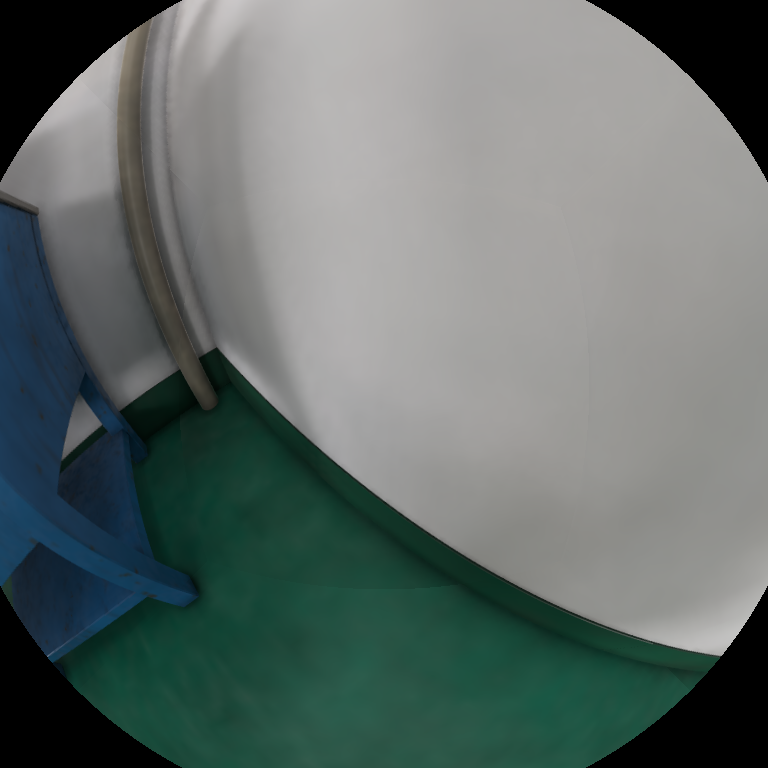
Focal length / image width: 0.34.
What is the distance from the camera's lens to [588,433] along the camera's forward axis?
9.2cm

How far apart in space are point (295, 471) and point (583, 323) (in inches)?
21.02

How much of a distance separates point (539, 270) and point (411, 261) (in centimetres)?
5.9

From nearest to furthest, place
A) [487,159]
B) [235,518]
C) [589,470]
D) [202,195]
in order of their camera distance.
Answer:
[487,159]
[589,470]
[202,195]
[235,518]

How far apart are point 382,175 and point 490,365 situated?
4.08 inches

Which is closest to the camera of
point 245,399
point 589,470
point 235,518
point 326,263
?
point 589,470

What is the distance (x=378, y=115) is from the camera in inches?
2.91

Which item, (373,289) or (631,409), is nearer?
(631,409)

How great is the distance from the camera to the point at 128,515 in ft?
0.86

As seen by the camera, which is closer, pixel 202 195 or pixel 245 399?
pixel 202 195

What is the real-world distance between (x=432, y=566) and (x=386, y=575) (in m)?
0.07

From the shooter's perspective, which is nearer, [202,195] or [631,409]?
[631,409]

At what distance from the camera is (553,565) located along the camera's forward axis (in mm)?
151

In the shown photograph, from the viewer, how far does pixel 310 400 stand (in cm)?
30.0

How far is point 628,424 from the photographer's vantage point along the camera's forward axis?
0.07m

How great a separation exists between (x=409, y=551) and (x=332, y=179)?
0.47 meters

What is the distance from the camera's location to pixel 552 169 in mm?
52

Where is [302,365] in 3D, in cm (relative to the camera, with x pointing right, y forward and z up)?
(-8.5, 26.3, 1.9)

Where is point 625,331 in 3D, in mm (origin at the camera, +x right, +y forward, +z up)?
(86, 64, 19)

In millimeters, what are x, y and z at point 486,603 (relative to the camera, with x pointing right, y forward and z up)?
(159, 283, -341)

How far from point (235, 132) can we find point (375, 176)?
0.632 ft

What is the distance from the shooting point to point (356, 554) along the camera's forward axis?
367 mm

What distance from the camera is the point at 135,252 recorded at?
0.33 m
